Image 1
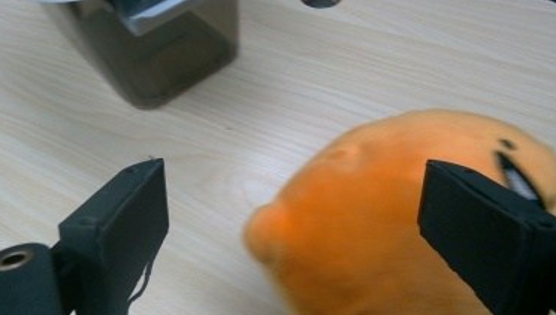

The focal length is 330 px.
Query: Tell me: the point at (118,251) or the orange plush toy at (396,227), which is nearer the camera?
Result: point at (118,251)
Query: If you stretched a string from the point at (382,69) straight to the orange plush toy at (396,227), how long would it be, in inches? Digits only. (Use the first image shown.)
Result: 9.2
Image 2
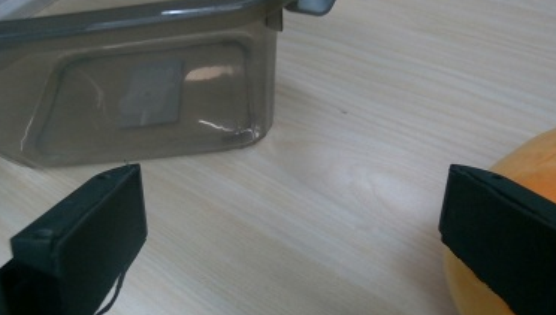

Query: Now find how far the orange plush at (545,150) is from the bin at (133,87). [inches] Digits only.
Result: 10.8
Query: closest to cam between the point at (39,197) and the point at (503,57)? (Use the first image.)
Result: point at (39,197)
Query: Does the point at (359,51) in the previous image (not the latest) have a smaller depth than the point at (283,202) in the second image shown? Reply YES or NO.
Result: NO
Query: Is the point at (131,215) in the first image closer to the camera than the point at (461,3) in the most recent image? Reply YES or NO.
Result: YES
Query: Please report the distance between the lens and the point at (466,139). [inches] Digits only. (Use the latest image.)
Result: 9.2
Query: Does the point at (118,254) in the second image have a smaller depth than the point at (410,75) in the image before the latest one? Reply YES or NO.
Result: YES
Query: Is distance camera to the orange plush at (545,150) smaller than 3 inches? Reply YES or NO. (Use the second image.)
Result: NO
